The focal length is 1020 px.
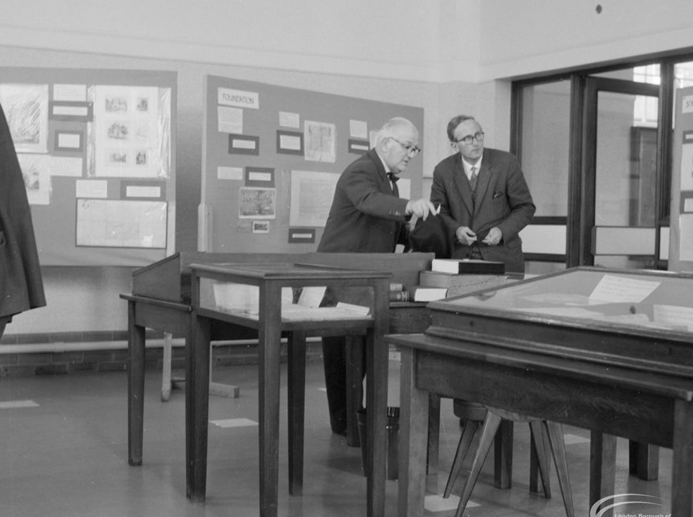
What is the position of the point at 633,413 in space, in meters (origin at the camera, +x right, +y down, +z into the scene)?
(0.56, 0.31, 1.98)

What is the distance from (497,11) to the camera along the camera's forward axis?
7795 millimetres

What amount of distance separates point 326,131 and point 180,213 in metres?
1.20

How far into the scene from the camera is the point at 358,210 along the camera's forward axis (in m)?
4.64

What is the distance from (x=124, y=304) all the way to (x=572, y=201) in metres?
3.27

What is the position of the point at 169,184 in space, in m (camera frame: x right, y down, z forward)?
(-1.12, -0.47, 6.46)

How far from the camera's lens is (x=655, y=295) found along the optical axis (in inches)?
95.7

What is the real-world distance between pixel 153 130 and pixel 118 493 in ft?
10.3

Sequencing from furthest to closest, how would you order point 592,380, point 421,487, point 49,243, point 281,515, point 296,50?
point 296,50 → point 49,243 → point 281,515 → point 421,487 → point 592,380

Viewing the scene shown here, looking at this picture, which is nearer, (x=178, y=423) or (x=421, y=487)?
(x=421, y=487)

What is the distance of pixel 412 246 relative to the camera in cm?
485

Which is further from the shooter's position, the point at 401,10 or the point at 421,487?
the point at 401,10

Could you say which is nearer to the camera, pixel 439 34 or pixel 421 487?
pixel 421 487

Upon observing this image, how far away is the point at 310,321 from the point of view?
3.28 m

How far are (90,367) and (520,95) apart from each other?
3.81 m

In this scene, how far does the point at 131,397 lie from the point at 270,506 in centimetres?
135

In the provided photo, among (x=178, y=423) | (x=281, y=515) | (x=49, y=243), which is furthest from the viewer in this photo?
(x=49, y=243)

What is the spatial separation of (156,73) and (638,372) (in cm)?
496

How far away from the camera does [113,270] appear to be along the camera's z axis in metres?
7.06

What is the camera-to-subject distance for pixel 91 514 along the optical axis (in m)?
3.52

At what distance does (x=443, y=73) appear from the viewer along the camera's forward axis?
26.4ft

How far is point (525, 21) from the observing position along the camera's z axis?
7.50 meters

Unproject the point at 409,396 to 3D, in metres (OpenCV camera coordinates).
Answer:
(0.16, 0.36, 2.61)
